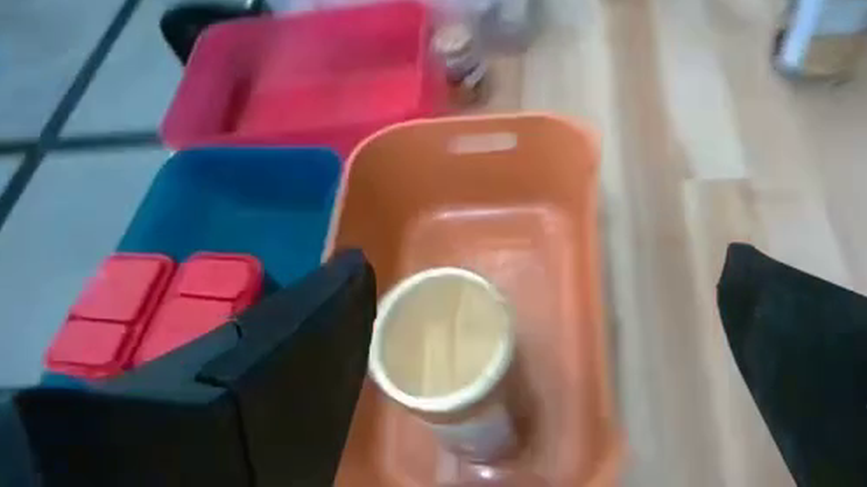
Input: What distance is the orange tray at pixel (472, 188) from the robot's fingertips?
Output: About 0.272 metres.
Input: Along the gripper's pointing direction, would the blue tray at pixel (237, 198) lie beyond a 0.2 metres advance?
Output: Yep.
Input: Should the jaws be shifted right to match up with the blue tray at pixel (237, 198)?
Output: Nope.
